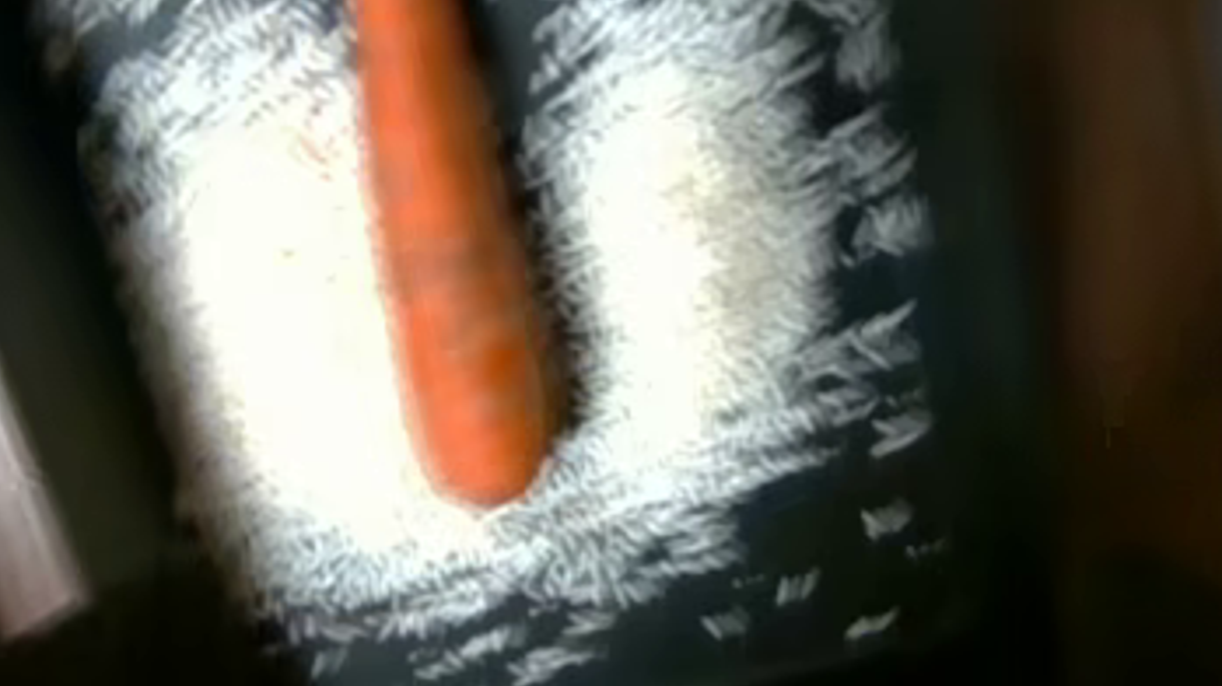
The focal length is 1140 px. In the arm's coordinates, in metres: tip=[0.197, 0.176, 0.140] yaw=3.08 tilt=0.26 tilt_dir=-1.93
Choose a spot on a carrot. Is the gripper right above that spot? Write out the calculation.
Carrot: at (446, 232)
Spot straight below the gripper: (581, 211)
Error right in the picture ≈ -0.027 m
Error up in the picture ≈ 0.000 m
Picture right, in the arm's axes = (cos(yaw), sin(yaw)) = (cos(3.08), sin(3.08)) = (-0.998, 0.062)
Picture up, in the arm's axes = (-sin(yaw), cos(yaw)) = (-0.062, -0.998)
Move = error right × picture right + error up × picture up = -0.027 × (-0.998, 0.062) + 0.000 × (-0.062, -0.998) = (0.027, -0.002) m
Goal = tip + move = (0.197, 0.176) + (0.027, -0.002) = (0.224, 0.174) m
Distance to move = √(0.027² + (-0.002)²) = 0.027 m
Lined up (within 0.02 m)? 0.027 ≥ 0.02, so no
